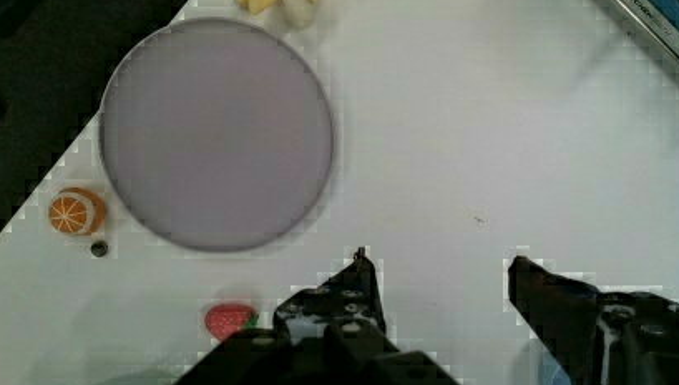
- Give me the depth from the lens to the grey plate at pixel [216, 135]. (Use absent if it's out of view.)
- 19in
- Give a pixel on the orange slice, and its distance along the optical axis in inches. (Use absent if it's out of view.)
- [77, 211], 19in
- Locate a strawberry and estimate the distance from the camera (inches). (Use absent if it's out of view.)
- [229, 319], 20in
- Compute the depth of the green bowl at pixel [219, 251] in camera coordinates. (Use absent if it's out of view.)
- absent
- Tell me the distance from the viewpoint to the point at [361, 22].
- 20in
